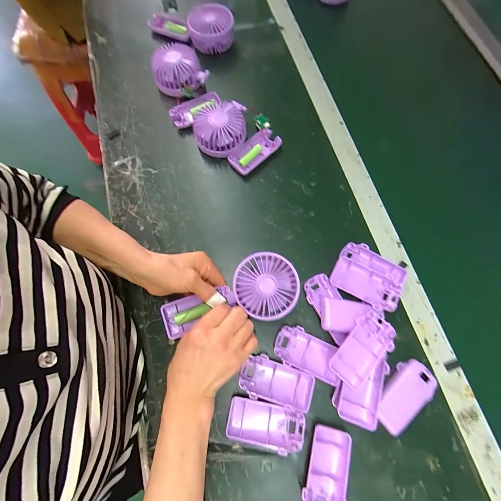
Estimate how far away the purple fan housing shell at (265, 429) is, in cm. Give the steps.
Edges: (227, 418), (304, 437)
Actual size: about 9.9 cm
Size in pixels = sqrt((304 - 227)^2 + (437 - 418)^2) = 79 px
Focal length: about 240 px
Depth = focal length * actual size / size in pixels = 240 * 9.9 / 79 = 30.1 cm
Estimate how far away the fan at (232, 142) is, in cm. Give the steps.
Edges: (197, 112), (270, 156)
Actual size: about 14.3 cm
Size in pixels = sqrt((270 - 197)^2 + (156 - 112)^2) = 85 px
Depth = focal length * actual size / size in pixels = 240 * 14.3 / 85 = 40.4 cm
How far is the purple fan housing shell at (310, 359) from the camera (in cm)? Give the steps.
Edges: (274, 346), (339, 379)
Actual size: about 10.0 cm
Size in pixels = sqrt((339 - 274)^2 + (379 - 346)^2) = 73 px
Depth = focal length * actual size / size in pixels = 240 * 10.0 / 73 = 32.9 cm
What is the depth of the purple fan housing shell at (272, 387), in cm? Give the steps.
Edges: (240, 371), (312, 395)
Actual size: about 10.1 cm
Size in pixels = sqrt((312 - 240)^2 + (395 - 371)^2) = 76 px
Depth = focal length * actual size / size in pixels = 240 * 10.1 / 76 = 31.9 cm
